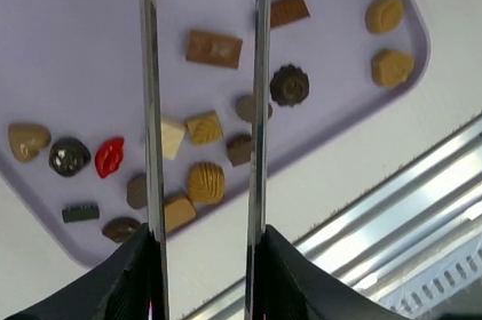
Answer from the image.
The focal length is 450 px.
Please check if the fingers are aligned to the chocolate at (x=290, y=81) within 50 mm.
No.
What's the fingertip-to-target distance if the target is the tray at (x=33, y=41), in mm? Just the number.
222
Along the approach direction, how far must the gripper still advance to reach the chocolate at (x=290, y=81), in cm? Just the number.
16.7
